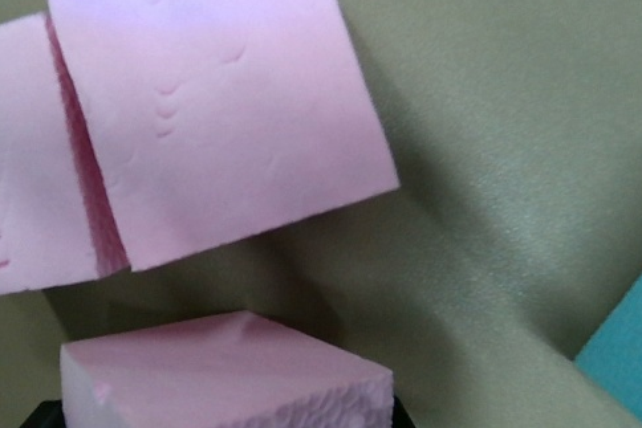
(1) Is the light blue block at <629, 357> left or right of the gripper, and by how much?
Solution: Right 9.9 centimetres.
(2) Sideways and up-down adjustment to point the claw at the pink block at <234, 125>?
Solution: Right 0.6 centimetres; up 8.5 centimetres.
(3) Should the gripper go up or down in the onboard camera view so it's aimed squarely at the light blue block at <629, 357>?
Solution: Up.
